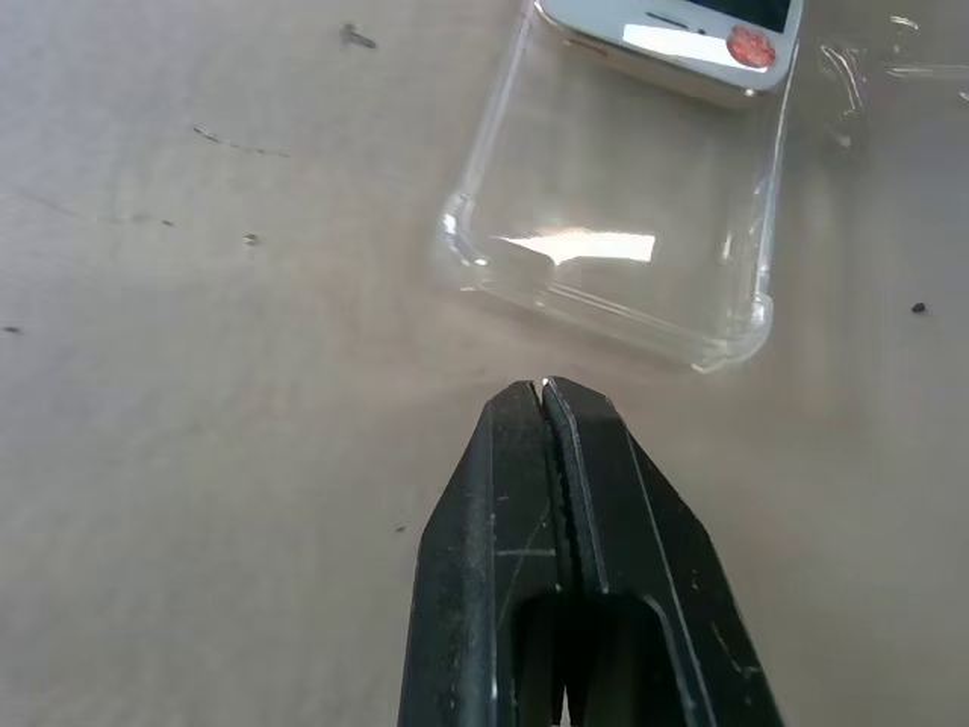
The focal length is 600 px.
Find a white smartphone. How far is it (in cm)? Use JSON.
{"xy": [682, 44], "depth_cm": 12.2}
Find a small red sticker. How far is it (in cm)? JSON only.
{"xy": [748, 44], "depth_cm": 12.5}
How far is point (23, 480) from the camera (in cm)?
8.8
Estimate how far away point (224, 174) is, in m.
0.111
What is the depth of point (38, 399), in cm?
9.2
